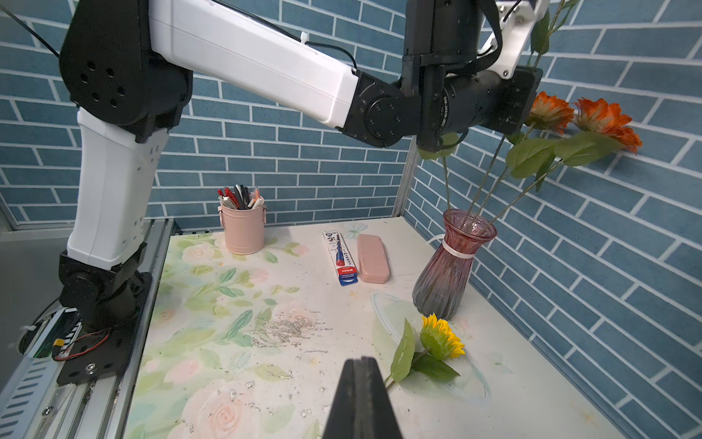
check: width of the pink case @ (374, 269) < 52 millimetres? Answer yes or no. -> no
For a two-finger grasp, how wide is the sunflower @ (440, 340)? -> 58 millimetres
Please identify which of the pen box @ (340, 255) and the orange rose @ (600, 117) is nearest the camera. -> the orange rose
the depth at the sunflower @ (440, 340)? -> 451 millimetres
